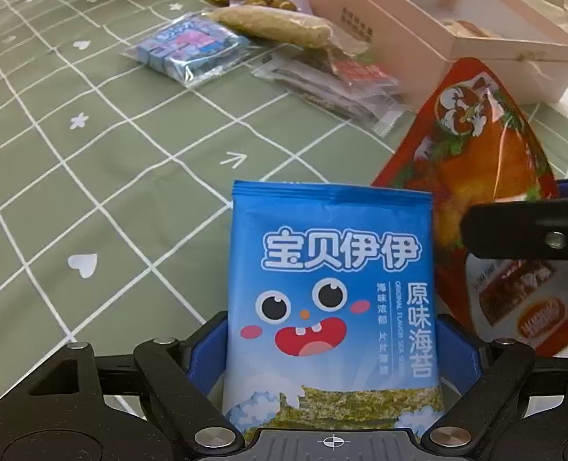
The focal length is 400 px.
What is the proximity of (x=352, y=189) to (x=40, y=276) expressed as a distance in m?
0.15

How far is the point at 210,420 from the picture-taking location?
0.07 metres

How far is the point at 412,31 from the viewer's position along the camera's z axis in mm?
235

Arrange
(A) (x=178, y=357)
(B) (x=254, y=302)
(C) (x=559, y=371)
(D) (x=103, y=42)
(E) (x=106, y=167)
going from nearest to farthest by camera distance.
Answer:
(C) (x=559, y=371), (A) (x=178, y=357), (B) (x=254, y=302), (E) (x=106, y=167), (D) (x=103, y=42)

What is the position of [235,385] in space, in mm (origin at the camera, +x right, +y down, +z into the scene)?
(-17, 52, 127)

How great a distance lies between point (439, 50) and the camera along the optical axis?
21.9 cm

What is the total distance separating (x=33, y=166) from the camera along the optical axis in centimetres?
20.3

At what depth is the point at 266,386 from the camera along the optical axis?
12.7 cm

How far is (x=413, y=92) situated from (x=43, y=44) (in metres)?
0.32

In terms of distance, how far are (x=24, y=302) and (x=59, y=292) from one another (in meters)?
0.02

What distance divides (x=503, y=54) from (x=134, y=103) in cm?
25.4

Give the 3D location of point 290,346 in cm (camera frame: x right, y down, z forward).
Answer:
(0.2, 4.0, 13.3)

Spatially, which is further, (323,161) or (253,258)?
(323,161)

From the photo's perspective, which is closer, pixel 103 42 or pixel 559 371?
pixel 559 371

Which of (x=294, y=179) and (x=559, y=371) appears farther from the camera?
(x=294, y=179)

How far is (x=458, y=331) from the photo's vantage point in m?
0.12

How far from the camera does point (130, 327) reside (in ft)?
0.52

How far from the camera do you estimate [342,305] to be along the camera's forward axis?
0.459ft

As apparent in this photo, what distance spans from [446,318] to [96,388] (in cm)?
11.6

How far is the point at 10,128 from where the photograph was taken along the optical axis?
0.22m

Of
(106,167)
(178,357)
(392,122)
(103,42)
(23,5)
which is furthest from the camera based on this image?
(23,5)

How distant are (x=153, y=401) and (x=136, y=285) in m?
0.10

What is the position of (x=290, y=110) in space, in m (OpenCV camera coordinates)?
(0.003, -0.077, 0.249)
